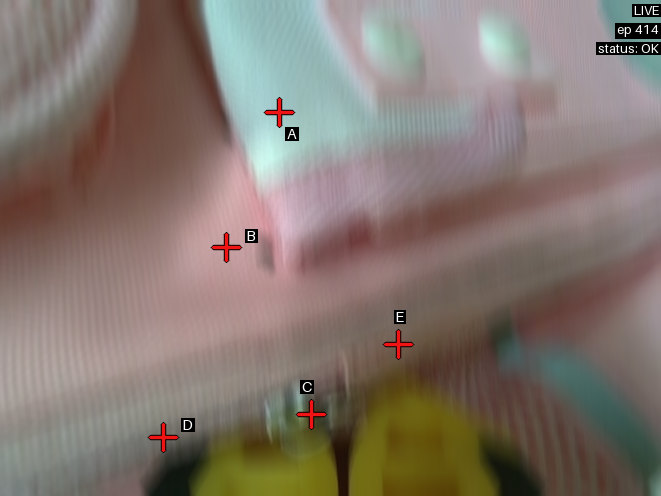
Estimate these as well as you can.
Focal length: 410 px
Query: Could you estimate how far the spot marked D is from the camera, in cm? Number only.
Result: 5.6
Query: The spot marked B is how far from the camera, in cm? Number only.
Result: 6.5
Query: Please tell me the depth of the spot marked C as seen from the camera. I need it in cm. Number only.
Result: 7.1
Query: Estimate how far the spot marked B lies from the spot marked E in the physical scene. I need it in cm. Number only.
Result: 3.7
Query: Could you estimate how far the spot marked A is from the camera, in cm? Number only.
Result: 6.7
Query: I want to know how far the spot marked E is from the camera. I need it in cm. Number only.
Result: 7.7
